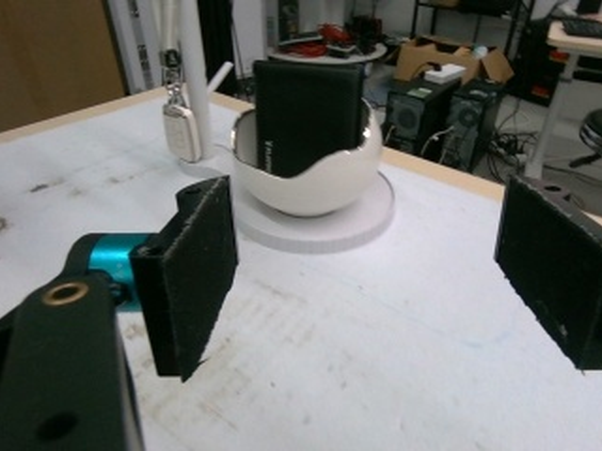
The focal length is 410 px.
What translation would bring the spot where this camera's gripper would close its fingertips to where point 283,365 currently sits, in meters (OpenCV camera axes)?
(-0.029, 0.085, 0.158)

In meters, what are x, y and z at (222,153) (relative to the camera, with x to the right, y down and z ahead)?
(-0.090, -0.085, 0.487)

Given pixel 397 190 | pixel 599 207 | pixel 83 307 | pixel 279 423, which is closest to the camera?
pixel 83 307

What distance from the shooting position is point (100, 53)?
1808mm

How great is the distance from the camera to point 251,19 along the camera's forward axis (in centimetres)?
239.2

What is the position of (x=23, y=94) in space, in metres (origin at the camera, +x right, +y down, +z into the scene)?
(-1.083, -0.514, 1.689)

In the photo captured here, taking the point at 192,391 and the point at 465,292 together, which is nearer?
the point at 192,391

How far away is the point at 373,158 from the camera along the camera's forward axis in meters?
0.344

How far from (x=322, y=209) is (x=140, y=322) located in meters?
0.166

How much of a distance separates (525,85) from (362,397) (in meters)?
2.747

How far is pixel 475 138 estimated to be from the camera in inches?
63.36

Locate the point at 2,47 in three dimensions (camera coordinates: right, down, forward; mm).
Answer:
(-1089, -654, 1588)

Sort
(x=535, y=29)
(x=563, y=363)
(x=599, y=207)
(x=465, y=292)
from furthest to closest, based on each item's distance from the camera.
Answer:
(x=535, y=29) → (x=599, y=207) → (x=465, y=292) → (x=563, y=363)

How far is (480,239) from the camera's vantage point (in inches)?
14.54

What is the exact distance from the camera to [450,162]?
5.608 feet

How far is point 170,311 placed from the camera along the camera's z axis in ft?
0.252

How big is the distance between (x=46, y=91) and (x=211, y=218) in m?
1.994

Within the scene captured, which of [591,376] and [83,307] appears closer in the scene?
[83,307]

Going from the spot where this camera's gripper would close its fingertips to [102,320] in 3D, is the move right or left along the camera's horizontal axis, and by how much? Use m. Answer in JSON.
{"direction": "left", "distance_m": 0.048}

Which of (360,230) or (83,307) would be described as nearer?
(83,307)

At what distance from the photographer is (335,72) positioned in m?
0.330

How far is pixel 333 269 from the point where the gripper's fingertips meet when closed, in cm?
23.2

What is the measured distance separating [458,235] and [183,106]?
30.6cm

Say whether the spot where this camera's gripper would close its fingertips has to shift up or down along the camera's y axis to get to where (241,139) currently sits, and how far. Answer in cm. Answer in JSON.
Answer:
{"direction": "up", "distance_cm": 8.5}

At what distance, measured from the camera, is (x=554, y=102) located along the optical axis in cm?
148.5

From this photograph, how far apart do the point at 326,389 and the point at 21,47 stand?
1900 mm

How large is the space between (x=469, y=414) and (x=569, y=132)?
2317 mm
